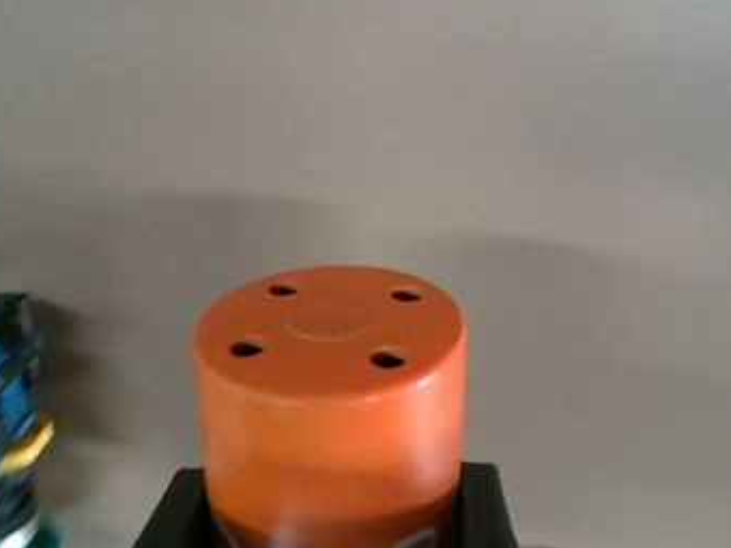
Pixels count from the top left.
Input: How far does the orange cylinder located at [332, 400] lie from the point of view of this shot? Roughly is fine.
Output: It's 5 inches away.
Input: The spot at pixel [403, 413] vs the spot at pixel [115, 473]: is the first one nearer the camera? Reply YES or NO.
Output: YES
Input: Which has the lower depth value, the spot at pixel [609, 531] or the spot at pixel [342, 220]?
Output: The spot at pixel [342, 220] sits closer.
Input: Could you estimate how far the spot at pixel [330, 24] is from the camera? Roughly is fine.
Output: Around 7 inches.
